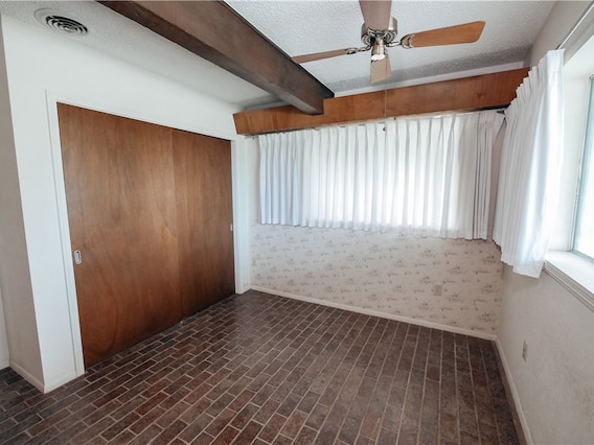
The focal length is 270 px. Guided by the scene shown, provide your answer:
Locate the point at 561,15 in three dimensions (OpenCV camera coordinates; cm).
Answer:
(150, -118, 155)

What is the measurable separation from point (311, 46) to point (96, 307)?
108 inches

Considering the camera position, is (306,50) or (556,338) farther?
(306,50)

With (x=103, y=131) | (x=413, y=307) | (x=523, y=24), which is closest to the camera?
(x=523, y=24)

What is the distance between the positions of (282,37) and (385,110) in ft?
4.11

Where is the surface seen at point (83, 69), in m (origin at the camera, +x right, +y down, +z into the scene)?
(-1.63, -1.17, 2.04)

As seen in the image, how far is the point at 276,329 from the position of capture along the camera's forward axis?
288 centimetres

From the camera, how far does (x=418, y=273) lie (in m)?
2.90

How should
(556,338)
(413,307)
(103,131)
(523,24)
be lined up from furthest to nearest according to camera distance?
(413,307) → (103,131) → (523,24) → (556,338)

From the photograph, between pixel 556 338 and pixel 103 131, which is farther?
pixel 103 131

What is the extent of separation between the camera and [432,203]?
2.72 meters

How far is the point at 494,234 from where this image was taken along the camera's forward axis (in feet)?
8.06

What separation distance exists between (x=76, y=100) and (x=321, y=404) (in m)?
2.85

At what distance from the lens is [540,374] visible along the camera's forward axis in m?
1.49

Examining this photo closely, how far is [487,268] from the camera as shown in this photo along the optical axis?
264 cm

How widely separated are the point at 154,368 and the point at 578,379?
2.67 metres

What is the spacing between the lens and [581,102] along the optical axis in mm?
1582

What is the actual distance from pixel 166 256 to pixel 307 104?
83.7 inches

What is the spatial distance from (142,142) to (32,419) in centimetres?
219

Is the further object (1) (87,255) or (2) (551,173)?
(1) (87,255)

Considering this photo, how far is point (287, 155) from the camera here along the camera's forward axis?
342 cm

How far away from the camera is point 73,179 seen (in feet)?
6.75

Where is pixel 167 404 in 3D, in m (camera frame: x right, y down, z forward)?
(-0.90, 1.27, 1.86)
